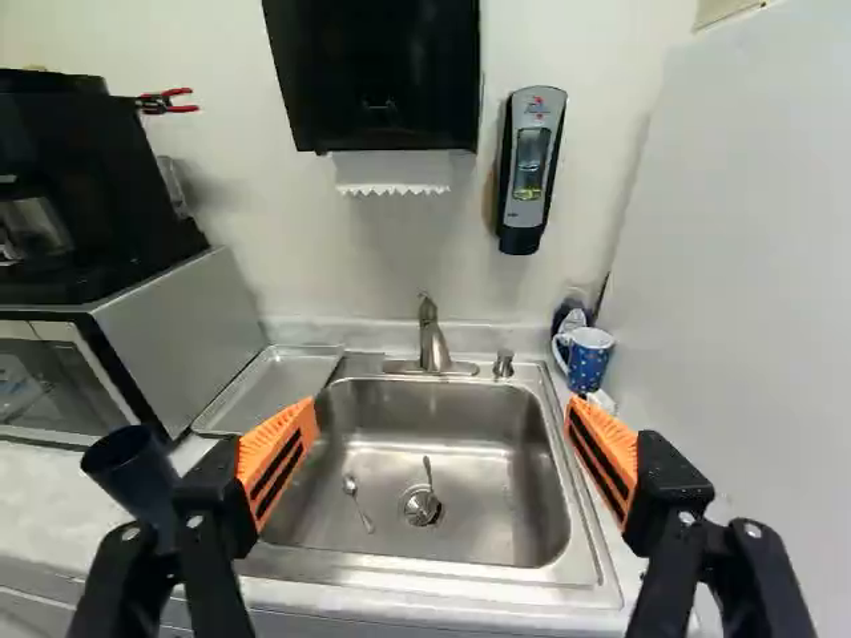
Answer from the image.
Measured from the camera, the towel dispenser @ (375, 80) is 45 cm away.
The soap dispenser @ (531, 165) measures 11 cm across.
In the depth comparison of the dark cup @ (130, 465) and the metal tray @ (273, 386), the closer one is the dark cup.
